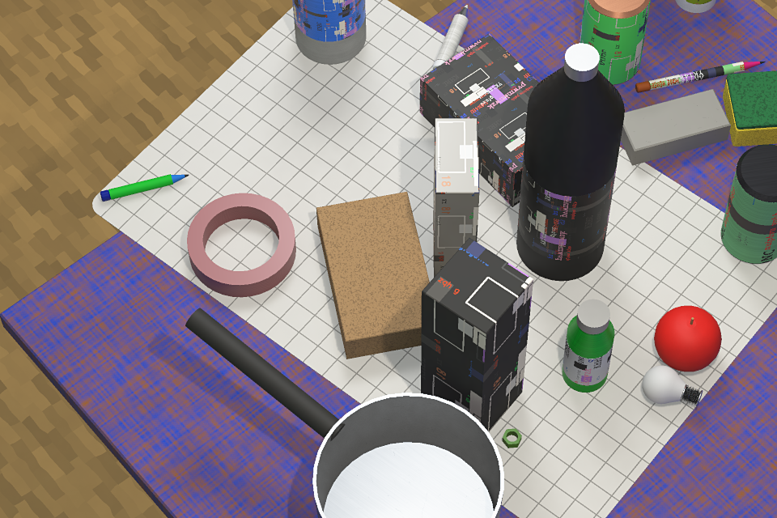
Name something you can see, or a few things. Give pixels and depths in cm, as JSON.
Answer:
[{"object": "marker", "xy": [452, 37], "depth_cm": 214.9}]

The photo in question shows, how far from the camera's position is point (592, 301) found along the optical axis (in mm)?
1866

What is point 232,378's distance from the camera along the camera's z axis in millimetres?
1961

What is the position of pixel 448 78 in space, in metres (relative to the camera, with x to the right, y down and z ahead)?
(0.061, -0.184, 2.065)

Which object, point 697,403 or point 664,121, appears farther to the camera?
point 664,121

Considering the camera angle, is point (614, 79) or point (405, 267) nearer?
point (405, 267)

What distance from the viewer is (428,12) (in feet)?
10.267

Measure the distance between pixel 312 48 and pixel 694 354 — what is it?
53.1 cm

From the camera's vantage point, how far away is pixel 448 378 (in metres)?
1.856

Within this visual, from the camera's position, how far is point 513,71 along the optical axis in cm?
206.8

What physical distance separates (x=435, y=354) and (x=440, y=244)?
139 millimetres

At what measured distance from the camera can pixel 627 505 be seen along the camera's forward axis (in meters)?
1.887

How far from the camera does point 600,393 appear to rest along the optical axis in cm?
194.7

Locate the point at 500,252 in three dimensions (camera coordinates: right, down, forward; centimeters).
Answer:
(11.2, -0.6, 203.0)

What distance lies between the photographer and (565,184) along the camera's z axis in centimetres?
186.2

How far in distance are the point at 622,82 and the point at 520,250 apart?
9.49 inches

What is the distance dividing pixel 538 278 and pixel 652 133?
19.7cm

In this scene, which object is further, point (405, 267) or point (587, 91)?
point (405, 267)
